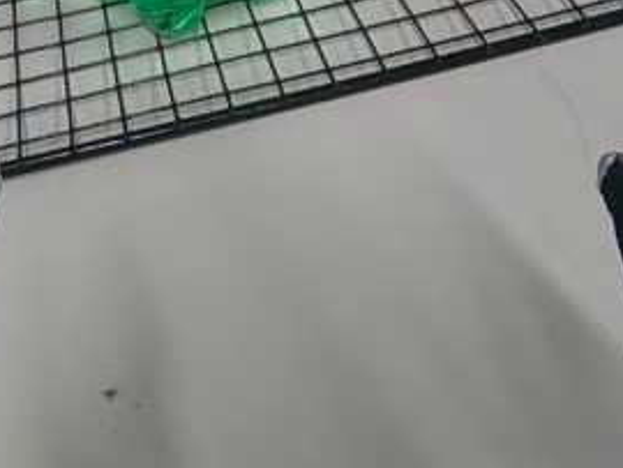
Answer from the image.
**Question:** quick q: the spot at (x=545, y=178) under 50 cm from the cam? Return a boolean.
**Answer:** True

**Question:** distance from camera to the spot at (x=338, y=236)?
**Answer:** Around 19.0 cm

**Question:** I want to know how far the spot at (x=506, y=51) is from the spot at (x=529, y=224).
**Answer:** Around 5.2 cm

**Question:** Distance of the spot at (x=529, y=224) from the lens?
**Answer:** Around 18.7 cm

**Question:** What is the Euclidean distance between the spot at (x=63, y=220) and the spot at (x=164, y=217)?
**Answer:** Around 2.3 cm

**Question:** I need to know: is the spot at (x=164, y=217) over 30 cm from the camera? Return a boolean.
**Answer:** False

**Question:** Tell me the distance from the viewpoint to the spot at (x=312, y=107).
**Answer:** Around 21.4 cm

